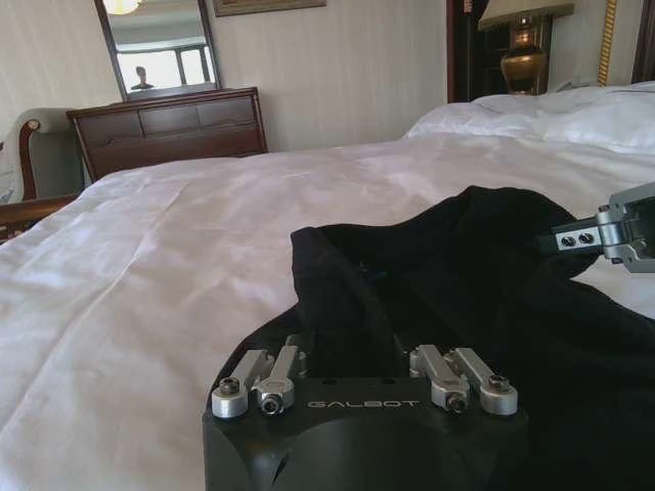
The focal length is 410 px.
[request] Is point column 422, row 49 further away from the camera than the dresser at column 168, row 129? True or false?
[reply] true
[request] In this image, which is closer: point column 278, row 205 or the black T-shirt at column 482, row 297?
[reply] the black T-shirt at column 482, row 297
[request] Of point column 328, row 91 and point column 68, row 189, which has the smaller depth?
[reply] point column 68, row 189
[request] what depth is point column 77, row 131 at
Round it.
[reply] approx. 2.4 m
